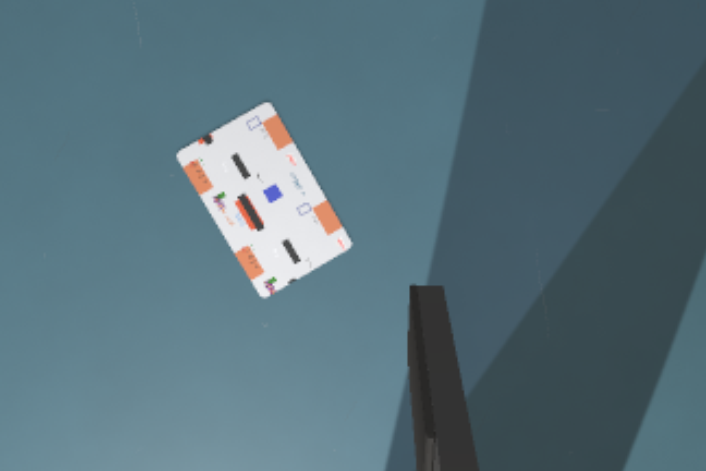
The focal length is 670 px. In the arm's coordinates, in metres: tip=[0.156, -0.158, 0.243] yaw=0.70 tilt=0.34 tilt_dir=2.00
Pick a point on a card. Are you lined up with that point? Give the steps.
Card: at (264, 199)
Spot straight below the gripper: (259, 195)
Error right in the image ≈ 0.002 m
Error up in the image ≈ -0.002 m
Image right, in the arm's axes = (cos(yaw), sin(yaw)) = (cos(0.70), sin(0.70)) = (0.765, 0.644)
Image up, in the arm's axes = (-sin(yaw), cos(yaw)) = (-0.644, 0.765)
Move = error right * image right + error up * image up = 0.002 * (0.765, 0.644) + (-0.002) * (-0.644, 0.765) = (0.003, 0.000) m
Goal = tip + move = (0.156, -0.158) + (0.003, 0.000) = (0.159, -0.158) m
Length of the move = sqrt(0.003^2 + 0.000^2) = 0.003 m
Lined up (within 0.02 m)? 0.003 < 0.02, so yes
